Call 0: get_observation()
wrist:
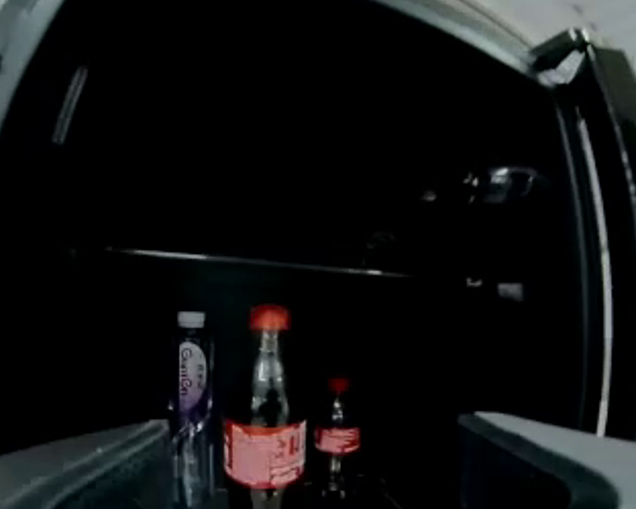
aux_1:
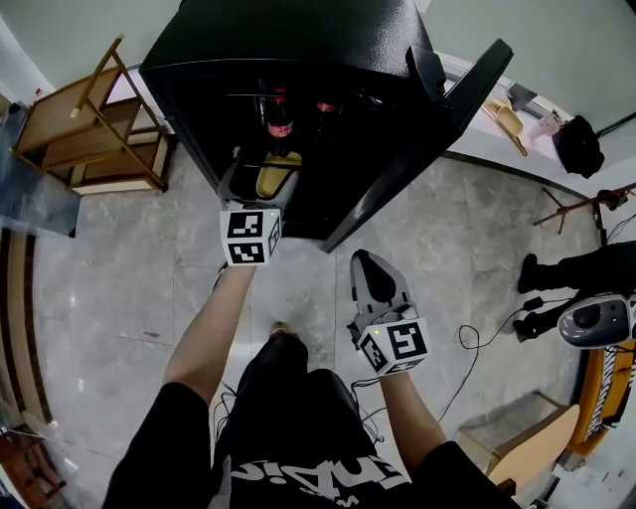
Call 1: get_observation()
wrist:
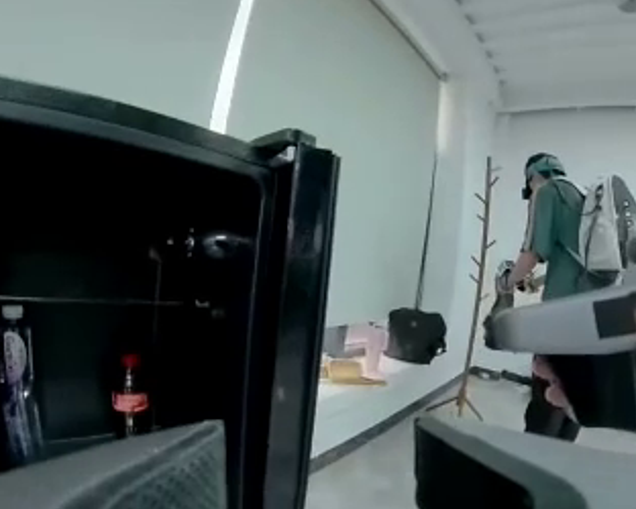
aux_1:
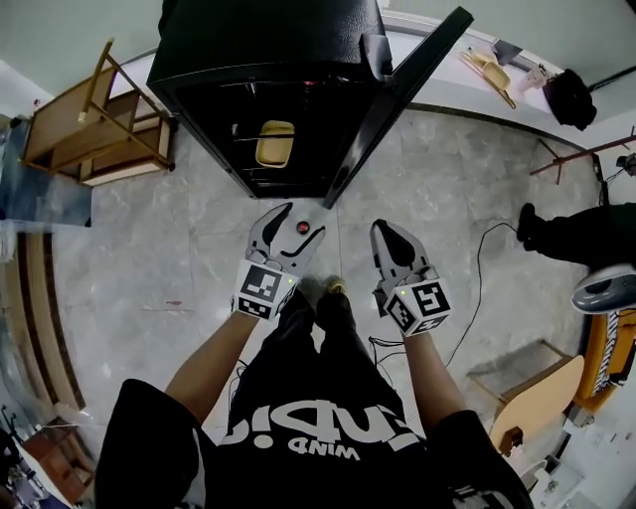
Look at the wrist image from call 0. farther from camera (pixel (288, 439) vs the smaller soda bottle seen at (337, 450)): The smaller soda bottle seen at (337, 450).
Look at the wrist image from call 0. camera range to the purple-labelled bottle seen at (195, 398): 12.3in.
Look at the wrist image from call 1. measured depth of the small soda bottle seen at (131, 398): 16.5in.
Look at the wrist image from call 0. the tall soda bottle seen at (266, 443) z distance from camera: 7.2in.
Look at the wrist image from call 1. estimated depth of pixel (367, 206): 67.5in.
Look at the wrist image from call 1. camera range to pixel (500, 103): 111.2in.
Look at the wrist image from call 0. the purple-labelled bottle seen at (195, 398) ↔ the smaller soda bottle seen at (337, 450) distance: 7.0in.
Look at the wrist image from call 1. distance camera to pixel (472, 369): 110.2in.
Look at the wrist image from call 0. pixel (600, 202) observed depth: 6.9in.
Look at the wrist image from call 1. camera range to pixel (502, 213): 108.9in.
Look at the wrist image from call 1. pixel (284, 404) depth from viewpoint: 11.0in.
